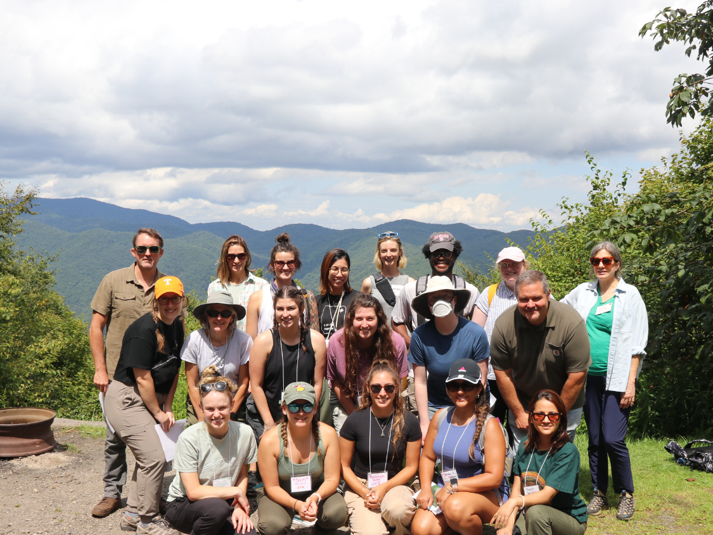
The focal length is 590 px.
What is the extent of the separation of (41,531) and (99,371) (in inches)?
52.3

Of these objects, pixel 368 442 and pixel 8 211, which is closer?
pixel 368 442

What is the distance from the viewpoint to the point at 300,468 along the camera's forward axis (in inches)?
158

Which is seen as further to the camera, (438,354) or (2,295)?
(2,295)

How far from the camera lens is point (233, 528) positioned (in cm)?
394

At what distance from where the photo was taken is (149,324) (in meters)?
4.41

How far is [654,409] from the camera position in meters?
8.25

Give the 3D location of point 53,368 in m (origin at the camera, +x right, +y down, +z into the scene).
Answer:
(-14.51, 4.87, 29.35)

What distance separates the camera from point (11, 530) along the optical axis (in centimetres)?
477

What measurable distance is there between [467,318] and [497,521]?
1.51 metres

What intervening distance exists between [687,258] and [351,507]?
5532 millimetres

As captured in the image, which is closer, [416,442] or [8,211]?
[416,442]

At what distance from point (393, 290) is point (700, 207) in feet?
13.3

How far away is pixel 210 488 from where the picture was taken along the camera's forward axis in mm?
3931

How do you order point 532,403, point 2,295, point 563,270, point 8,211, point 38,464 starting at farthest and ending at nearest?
point 8,211, point 2,295, point 563,270, point 38,464, point 532,403

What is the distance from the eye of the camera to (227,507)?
3.86 meters

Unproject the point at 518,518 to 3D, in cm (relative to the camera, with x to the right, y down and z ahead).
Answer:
(102, 158, 363)

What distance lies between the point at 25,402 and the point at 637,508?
2434 centimetres

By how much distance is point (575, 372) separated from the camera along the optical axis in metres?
3.98

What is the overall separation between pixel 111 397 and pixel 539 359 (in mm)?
3140

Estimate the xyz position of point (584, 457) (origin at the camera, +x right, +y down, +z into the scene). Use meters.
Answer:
(2.52, 2.11, 6.33)

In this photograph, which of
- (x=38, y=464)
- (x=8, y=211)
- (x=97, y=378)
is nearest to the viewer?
(x=97, y=378)

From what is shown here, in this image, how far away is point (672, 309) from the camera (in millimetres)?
7278
